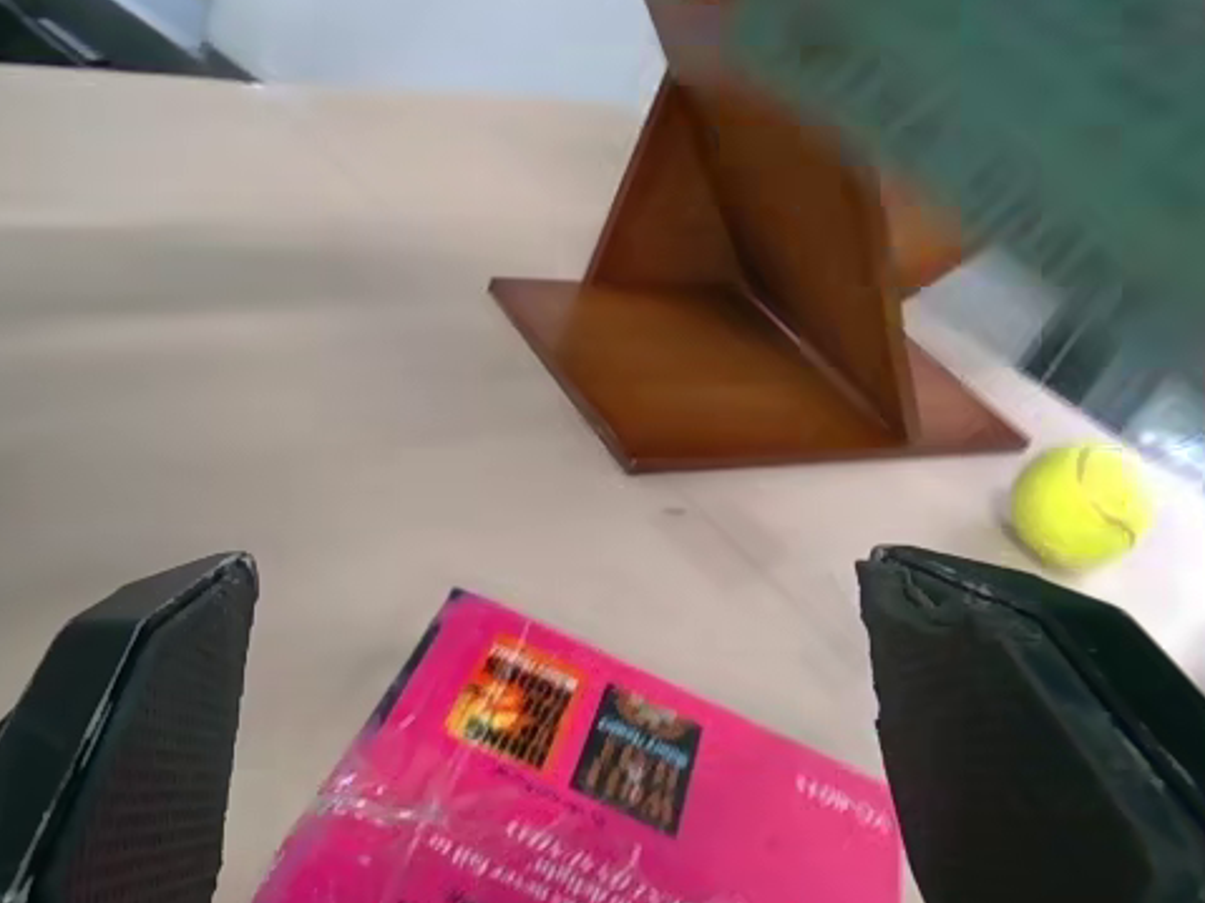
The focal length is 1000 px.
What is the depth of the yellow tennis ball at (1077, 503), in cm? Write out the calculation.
True size ≈ 5.7 cm
Edge pixels: (1055, 449), (1103, 565)
Apparent size = √((1103 − 1055)² + (565 − 449)²) = 126 px
Distance from the camera = focal length × true size / apparent size = 1000 × 5.7 / 126 = 45.2 cm
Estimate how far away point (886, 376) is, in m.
0.457
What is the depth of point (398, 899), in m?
0.213
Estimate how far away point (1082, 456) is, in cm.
44.8
